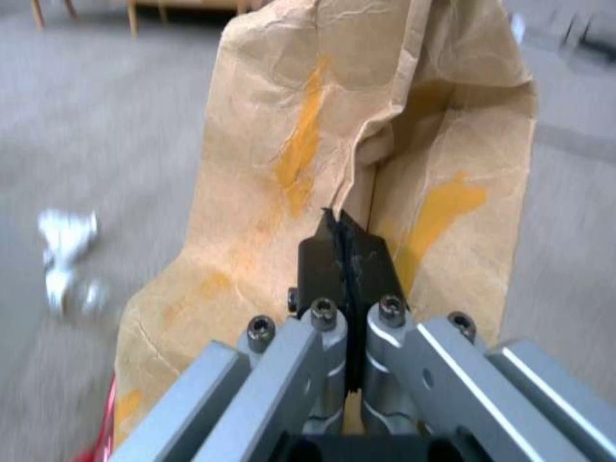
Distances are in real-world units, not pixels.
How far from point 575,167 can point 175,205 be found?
0.897 metres

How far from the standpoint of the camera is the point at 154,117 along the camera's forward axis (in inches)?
38.72

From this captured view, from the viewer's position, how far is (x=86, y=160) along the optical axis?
2.725ft

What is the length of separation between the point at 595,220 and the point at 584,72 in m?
0.673

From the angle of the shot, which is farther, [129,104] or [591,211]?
[129,104]

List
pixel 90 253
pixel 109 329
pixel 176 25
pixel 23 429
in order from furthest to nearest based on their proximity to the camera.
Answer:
pixel 176 25 → pixel 90 253 → pixel 109 329 → pixel 23 429

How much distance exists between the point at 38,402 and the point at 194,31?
159.6cm

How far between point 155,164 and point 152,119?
244mm

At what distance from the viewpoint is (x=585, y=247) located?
0.545 m

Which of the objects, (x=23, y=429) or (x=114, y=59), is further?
(x=114, y=59)

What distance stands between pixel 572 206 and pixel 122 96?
4.387 feet

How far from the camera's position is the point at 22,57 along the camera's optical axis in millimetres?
1475

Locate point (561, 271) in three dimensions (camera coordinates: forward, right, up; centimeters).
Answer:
(51.4, 41.8, -5.3)

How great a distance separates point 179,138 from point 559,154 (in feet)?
3.215

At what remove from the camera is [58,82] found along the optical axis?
1.244 metres

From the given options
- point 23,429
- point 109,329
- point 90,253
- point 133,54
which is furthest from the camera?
point 133,54

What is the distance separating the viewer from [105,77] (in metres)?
1.256

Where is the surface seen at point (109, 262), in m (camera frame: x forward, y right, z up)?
(0.582, -0.376, -0.047)

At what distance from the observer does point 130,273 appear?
56.2cm

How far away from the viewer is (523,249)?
0.550 m

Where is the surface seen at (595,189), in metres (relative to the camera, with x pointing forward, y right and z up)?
(0.647, 0.596, 0.062)

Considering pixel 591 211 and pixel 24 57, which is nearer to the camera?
pixel 591 211

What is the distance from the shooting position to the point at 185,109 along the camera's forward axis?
3.335 ft
